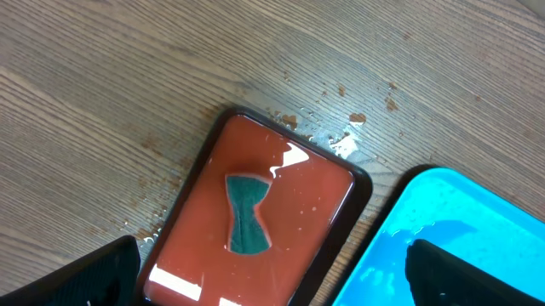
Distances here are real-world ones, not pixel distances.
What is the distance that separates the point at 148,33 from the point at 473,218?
18.18 inches

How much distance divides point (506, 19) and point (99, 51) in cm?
48.8

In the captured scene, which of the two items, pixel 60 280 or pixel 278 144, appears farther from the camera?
pixel 278 144

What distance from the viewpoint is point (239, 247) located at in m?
0.313

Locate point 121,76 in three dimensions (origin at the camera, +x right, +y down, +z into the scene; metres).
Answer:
(-0.174, -0.089, 0.313)

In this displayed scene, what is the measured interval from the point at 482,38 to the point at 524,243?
277 mm

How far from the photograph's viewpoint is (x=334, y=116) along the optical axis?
1.100 ft

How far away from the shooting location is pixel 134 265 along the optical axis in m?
0.093

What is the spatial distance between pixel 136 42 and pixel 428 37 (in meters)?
0.345

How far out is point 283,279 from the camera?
1.137 ft

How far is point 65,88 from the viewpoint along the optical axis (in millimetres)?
310

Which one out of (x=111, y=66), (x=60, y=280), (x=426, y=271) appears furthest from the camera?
(x=111, y=66)

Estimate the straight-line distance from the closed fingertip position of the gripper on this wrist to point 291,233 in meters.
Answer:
0.254

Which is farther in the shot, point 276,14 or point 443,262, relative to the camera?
point 276,14

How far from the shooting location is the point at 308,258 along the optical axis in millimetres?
345

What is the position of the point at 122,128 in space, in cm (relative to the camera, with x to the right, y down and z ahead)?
(-17.6, -2.9, 31.8)

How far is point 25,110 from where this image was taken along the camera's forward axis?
309 mm

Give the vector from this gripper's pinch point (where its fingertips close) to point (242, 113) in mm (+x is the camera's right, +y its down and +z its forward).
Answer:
(-36, -81, 226)

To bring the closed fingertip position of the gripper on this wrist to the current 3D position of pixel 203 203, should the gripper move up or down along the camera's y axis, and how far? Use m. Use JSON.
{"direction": "down", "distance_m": 0.025}

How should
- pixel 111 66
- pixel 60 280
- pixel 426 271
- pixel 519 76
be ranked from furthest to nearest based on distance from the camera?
pixel 519 76, pixel 111 66, pixel 426 271, pixel 60 280

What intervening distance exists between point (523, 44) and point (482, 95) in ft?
0.263

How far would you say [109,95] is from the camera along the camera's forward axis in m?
0.314

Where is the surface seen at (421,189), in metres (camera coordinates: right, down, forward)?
(0.187, 0.045, 0.349)

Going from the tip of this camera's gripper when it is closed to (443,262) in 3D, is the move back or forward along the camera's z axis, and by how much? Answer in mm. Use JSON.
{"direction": "back", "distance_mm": 19}

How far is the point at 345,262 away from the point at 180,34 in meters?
0.342

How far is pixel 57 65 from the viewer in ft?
1.006

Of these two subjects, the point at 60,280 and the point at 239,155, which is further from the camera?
the point at 239,155
